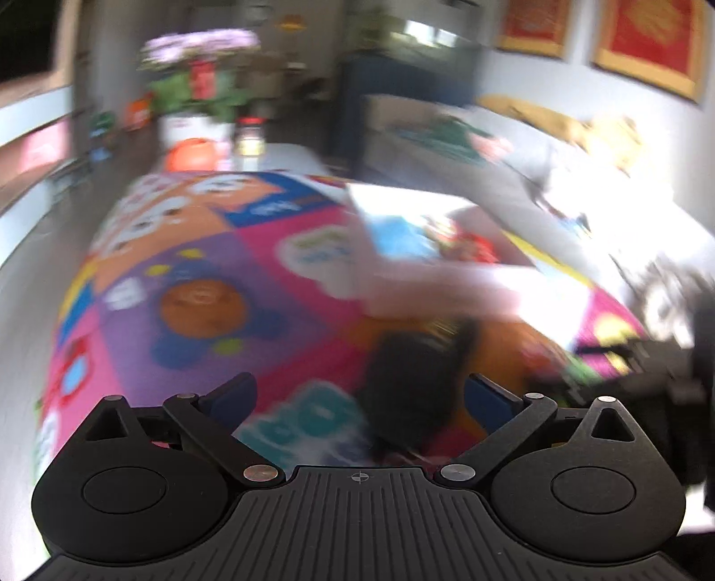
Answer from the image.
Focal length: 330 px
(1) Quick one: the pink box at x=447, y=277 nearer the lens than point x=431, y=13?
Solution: yes
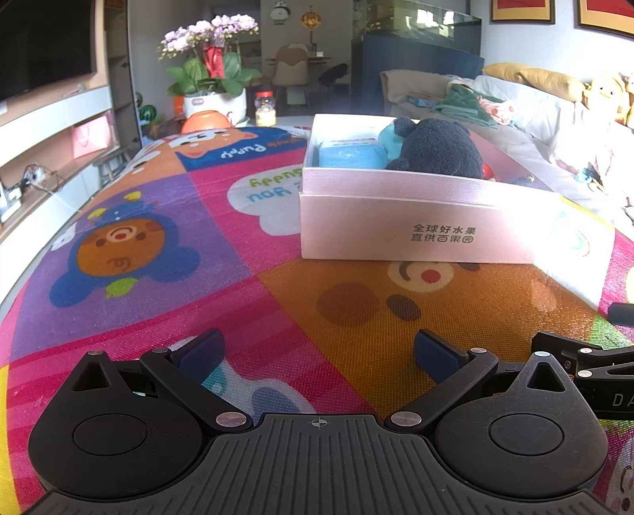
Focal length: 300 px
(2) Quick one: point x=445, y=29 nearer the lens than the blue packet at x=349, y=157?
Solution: no
